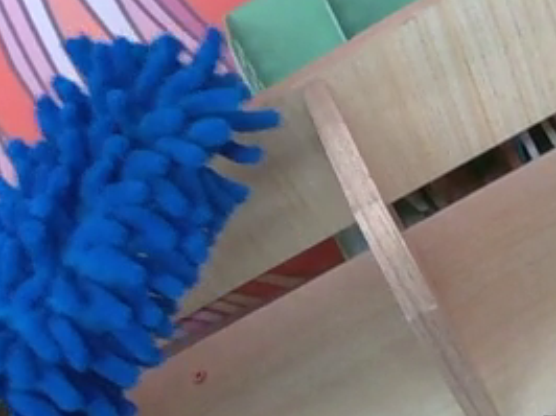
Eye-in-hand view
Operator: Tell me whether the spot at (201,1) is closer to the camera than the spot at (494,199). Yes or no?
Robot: No
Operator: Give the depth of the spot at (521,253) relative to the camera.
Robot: 394 mm
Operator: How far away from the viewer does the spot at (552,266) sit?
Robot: 379 mm
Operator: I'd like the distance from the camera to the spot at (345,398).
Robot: 383 mm
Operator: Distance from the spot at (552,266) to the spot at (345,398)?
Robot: 113 mm
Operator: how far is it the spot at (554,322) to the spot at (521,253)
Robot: 47 mm
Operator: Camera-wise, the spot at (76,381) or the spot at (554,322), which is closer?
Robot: The spot at (76,381)
